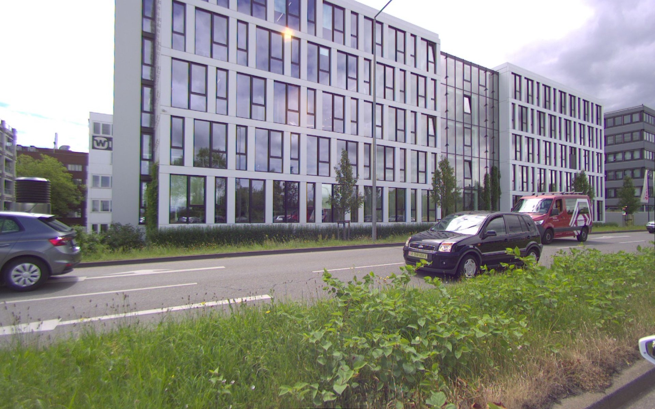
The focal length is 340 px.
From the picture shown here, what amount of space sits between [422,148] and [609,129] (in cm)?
5754

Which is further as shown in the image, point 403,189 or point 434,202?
point 434,202

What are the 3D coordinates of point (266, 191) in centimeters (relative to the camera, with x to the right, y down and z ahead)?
(-454, -106, 2392)

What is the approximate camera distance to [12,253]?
6065 mm

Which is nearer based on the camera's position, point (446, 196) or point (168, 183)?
point (168, 183)

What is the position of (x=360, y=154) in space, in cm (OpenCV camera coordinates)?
(260, -423, 2837)

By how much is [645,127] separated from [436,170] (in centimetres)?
6353

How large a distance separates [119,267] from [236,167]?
586 inches

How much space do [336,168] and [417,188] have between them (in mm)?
12413

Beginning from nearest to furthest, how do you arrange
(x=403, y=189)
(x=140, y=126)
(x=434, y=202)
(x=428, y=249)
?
1. (x=428, y=249)
2. (x=140, y=126)
3. (x=403, y=189)
4. (x=434, y=202)

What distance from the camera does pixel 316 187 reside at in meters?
26.0

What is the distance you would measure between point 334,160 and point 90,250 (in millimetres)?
21286

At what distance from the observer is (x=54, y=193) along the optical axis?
76.1 meters

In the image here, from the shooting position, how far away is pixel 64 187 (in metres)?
79.5

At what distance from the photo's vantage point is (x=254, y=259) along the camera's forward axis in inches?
384

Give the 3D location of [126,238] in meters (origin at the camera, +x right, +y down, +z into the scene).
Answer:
(-12.47, 1.86, 20.59)

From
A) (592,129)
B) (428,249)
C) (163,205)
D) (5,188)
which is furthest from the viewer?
(5,188)

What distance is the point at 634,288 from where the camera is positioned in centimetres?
490

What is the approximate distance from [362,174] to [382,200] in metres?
3.01

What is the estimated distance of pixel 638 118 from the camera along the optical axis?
62152mm

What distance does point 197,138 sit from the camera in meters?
27.2

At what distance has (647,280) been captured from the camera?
5299 millimetres

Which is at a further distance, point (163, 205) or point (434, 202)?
point (434, 202)
